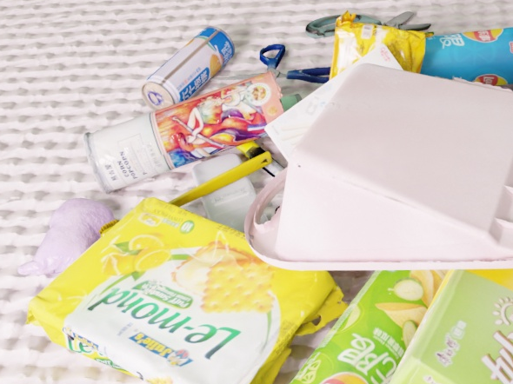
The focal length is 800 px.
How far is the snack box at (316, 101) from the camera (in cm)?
84.5
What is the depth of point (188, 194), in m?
0.810
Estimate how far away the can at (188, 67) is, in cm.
101.1
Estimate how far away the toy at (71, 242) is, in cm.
80.0
